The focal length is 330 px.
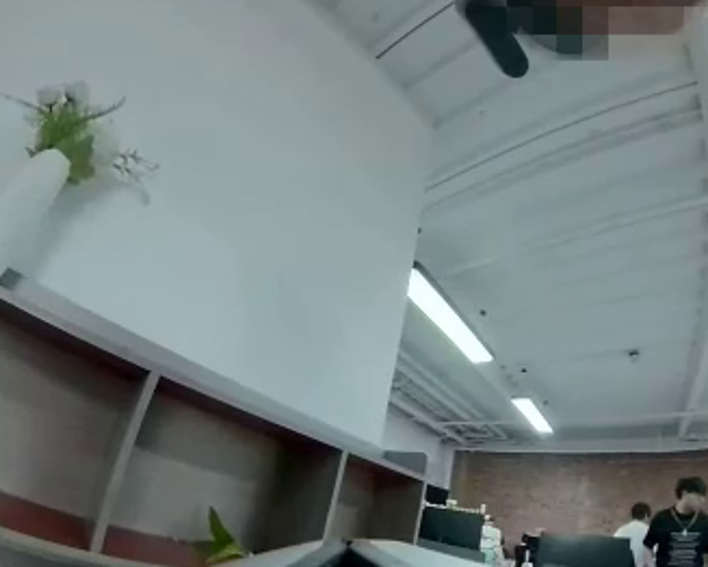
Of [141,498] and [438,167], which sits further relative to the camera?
[438,167]

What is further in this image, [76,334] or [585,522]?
[585,522]

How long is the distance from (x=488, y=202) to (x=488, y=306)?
993 millimetres

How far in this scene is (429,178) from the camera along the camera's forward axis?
1.901 m

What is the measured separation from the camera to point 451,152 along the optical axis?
5.720ft

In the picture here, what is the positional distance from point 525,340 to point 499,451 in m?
2.884

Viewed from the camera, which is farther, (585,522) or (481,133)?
(585,522)

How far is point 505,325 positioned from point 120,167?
285.8 centimetres

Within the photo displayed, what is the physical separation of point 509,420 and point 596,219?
3.412m

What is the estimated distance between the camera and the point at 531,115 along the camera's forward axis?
1.473 meters

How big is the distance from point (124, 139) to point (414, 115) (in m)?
1.259

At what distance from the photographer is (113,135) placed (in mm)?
420

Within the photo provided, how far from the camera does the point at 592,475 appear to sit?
3.472 metres

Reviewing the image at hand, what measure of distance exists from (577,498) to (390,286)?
4.872 m

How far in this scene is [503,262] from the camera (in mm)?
2205

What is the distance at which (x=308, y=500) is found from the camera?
42.4 centimetres

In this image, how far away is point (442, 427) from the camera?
14.815ft

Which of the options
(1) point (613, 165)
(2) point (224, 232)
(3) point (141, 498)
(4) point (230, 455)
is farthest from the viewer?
(1) point (613, 165)

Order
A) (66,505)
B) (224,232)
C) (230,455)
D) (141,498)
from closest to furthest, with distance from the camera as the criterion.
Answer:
(66,505) < (141,498) < (230,455) < (224,232)

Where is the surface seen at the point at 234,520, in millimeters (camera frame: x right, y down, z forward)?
(-191, 366, 401)

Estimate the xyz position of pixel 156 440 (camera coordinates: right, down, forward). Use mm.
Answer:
(-280, 207, 372)

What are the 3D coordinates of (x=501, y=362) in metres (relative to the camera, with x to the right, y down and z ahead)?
(1.549, 0.766, 3.181)

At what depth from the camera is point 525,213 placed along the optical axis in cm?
187.7
